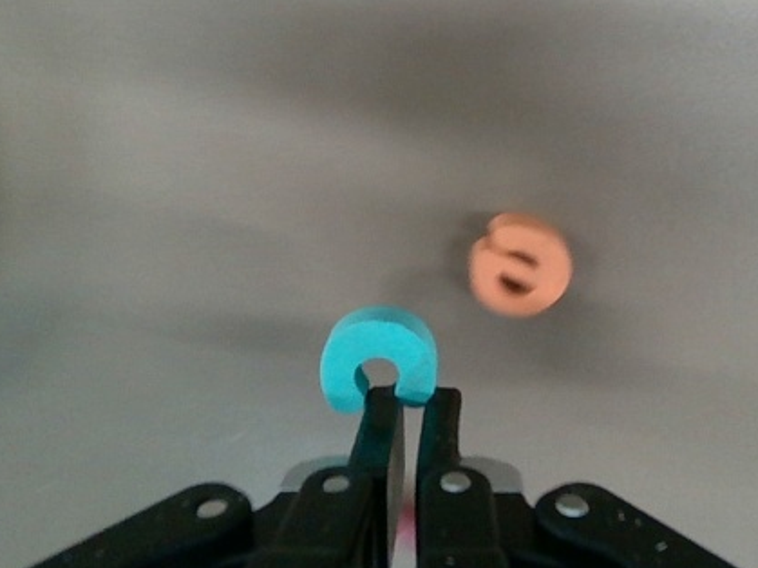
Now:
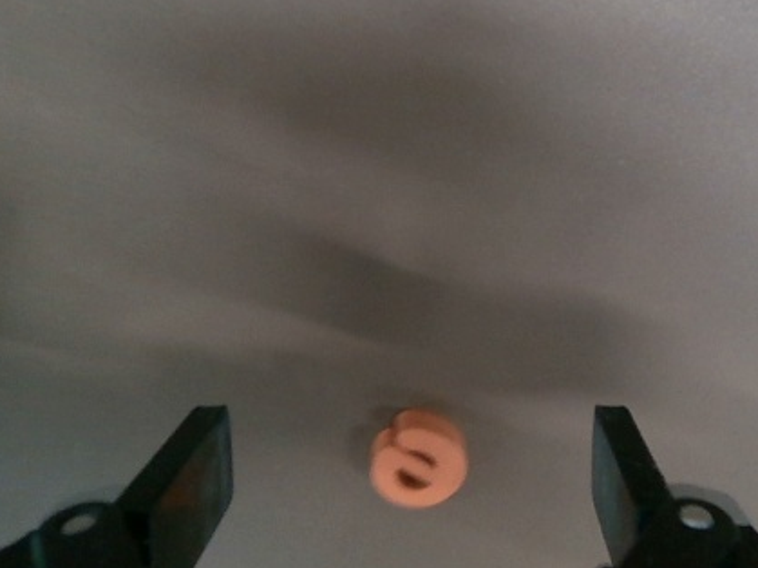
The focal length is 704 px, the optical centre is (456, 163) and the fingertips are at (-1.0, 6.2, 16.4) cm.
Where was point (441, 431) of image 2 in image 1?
[539, 227]
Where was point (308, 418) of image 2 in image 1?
[400, 235]
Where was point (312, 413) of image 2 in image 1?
[403, 228]
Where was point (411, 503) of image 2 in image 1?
[519, 310]
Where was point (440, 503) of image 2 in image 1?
[549, 312]
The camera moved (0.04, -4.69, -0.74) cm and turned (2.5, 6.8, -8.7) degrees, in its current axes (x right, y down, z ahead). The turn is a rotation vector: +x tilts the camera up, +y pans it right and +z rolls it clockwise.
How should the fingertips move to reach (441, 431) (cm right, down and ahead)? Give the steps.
Match in image 1: (539, 227)
Lens distortion: small
Without the rotation = (539, 227) rotated by (-2.5, -6.8, 8.7) degrees = (443, 263)
Shift in y = 263 - 431 = -168 px
Pixels from centre = 263 - 163 = 100 px
Depth = (focal length * move down - pixels from centre * move ahead) / shift = (704 * (-4.69) - 100 * (-0.74)) / (-168) = (-3301.76 - (-74)) / (-168) = -3227.76 / (-168) = 19.2 cm
Right of the camera = (x - centre x) * depth / focal length = (441 - 456) * 19.2 / 704 = -0.4 cm
Down from the camera = (y - centre y) * depth / focal length = (431 - 163) * 19.2 / 704 = 7.3 cm
From the fingertips = (right, down, depth) - fingertips = (-0.4, 7.3, 19.2) - (-1.0, 6.2, 16.4) = (0.6, 1.1, 2.8) cm
Between the fingers? no
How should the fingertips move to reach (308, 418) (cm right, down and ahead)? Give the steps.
Match in image 1: (400, 235)
Lens distortion: small
Without the rotation = (400, 235) rotated by (-2.5, -6.8, 8.7) degrees = (302, 252)
Shift in y = 252 - 418 = -166 px
Pixels from centre = 252 - 163 = 89 px
Depth = (focal length * move down - pixels from centre * move ahead) / shift = (704 * (-4.69) - 89 * (-0.74)) / (-166) = (-3301.76 - (-65.86)) / (-166) = -3235.9 / (-166) = 19.5 cm
Right of the camera = (x - centre x) * depth / focal length = (308 - 456) * 19.5 / 704 = -4.1 cm
Down from the camera = (y - centre y) * depth / focal length = (418 - 163) * 19.5 / 704 = 7.1 cm
From the fingertips = (right, down, depth) - fingertips = (-4.1, 7.1, 19.5) - (-1.0, 6.2, 16.4) = (-3.1, 0.9, 3.1) cm
Between the fingers? no
